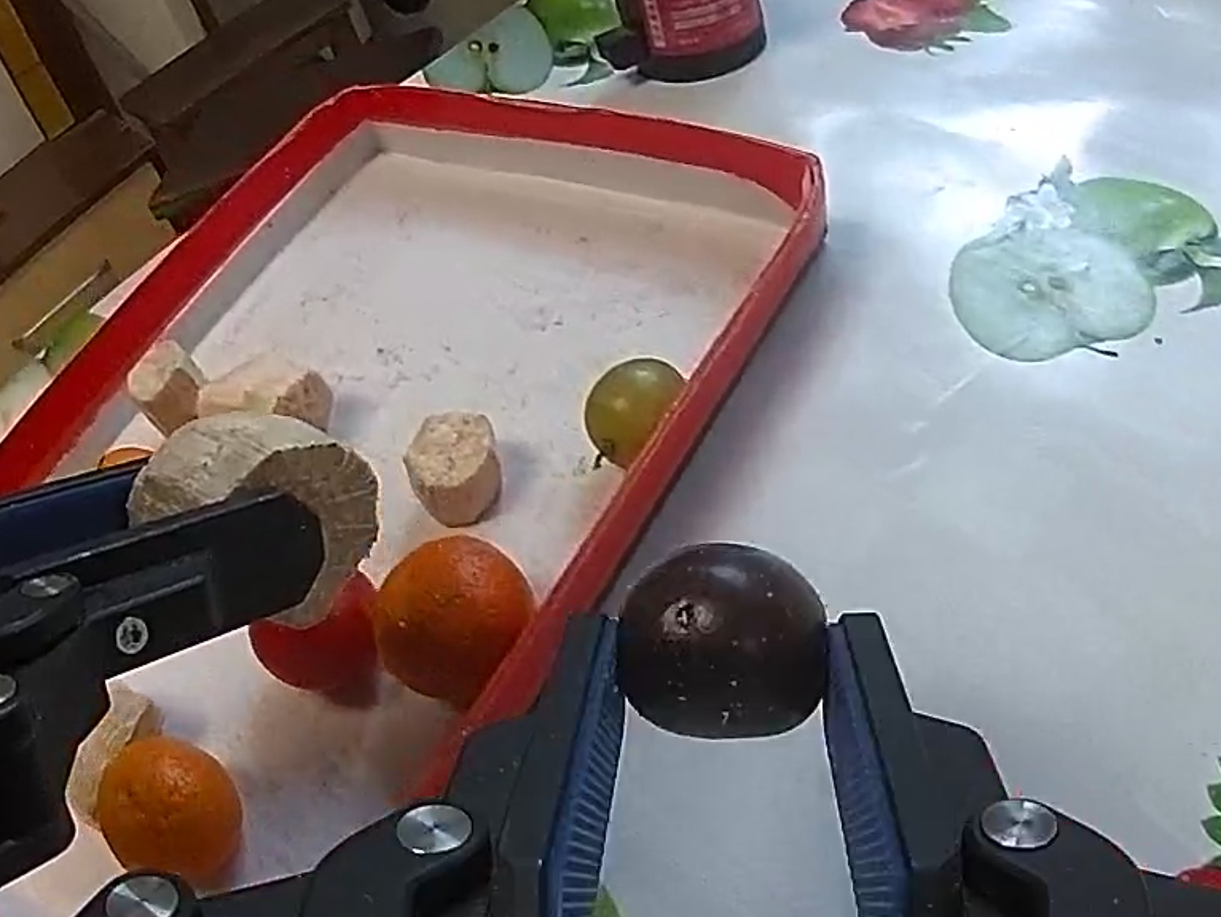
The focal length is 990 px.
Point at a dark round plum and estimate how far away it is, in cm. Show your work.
Position in the image: (721, 632)
Edge pixels: (619, 641), (826, 641)
Apparent size = 826 - 619 = 207 px
True size ≈ 2.5 cm
Distance = focal length · true size / apparent size = 990 · 2.5 / 207 = 12.0 cm
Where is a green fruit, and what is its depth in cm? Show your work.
Position in the image: (632, 394)
Edge pixels: (595, 449), (656, 359)
Apparent size = √((656 - 595)² + (449 - 359)²) = 109 px
True size ≈ 2.7 cm
Distance = focal length · true size / apparent size = 990 · 2.7 / 109 = 24.5 cm
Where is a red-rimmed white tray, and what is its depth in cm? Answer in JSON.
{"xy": [437, 251], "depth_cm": 32.4}
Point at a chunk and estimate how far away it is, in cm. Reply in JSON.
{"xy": [455, 474], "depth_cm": 23.7}
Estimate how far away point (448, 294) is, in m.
0.308
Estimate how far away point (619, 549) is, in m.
0.220
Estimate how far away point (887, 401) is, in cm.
25.4
